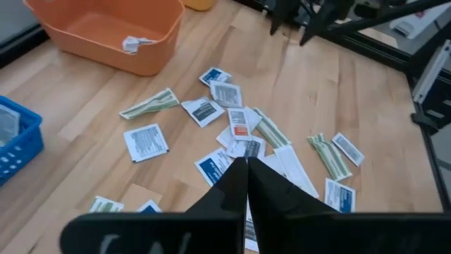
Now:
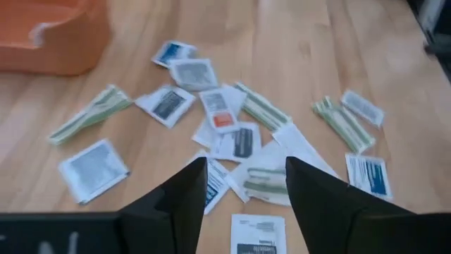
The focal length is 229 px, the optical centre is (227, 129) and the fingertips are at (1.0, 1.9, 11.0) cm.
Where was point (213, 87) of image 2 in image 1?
[238, 106]
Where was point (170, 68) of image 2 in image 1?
[210, 86]
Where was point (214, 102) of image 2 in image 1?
[237, 117]
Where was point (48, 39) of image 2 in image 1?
[141, 51]
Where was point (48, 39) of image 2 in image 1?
[140, 50]
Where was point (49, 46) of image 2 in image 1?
[139, 55]
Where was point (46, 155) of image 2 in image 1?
[117, 124]
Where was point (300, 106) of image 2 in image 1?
[299, 136]
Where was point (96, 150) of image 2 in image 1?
[149, 129]
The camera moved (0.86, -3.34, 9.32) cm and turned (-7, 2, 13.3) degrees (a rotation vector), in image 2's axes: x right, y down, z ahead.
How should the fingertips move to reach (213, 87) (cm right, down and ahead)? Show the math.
In image 1: (238, 106)
Lens distortion: small, but the parallax is too slight for a reliable depth
Depth ≈ 29.1 cm
Right of the camera = (x - centre x) * depth / focal length = (213 - 227) * 29.1 / 229 = -1.8 cm
Down from the camera = (y - centre y) * depth / focal length = (87 - 129) * 29.1 / 229 = -5.3 cm
Offset = (right, down, depth) - fingertips = (-1.8, -5.3, 29.1) - (1.0, 1.9, 11.0) = (-2.8, -7.2, 18.1) cm
Between the fingers? no
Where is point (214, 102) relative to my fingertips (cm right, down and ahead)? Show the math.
In image 1: (237, 117)
Lens distortion: small
Without the rotation = (237, 117) rotated by (7, -2, -13.3) degrees = (223, 88)
Shift in y = 88 - 102 = -14 px
Pixels from centre = 88 - 129 = -41 px
Depth = (focal length * move down - pixels from centre * move ahead) / shift = (229 * (-3.34) - (-41) * 9.32) / (-14) = (-764.86 - (-382.12)) / (-14) = -382.74 / (-14) = 27.3 cm
Right of the camera = (x - centre x) * depth / focal length = (214 - 227) * 27.3 / 229 = -1.5 cm
Down from the camera = (y - centre y) * depth / focal length = (102 - 129) * 27.3 / 229 = -3.2 cm
Offset = (right, down, depth) - fingertips = (-1.5, -3.2, 27.3) - (1.0, 1.9, 11.0) = (-2.5, -5.1, 16.3) cm
Between the fingers? no
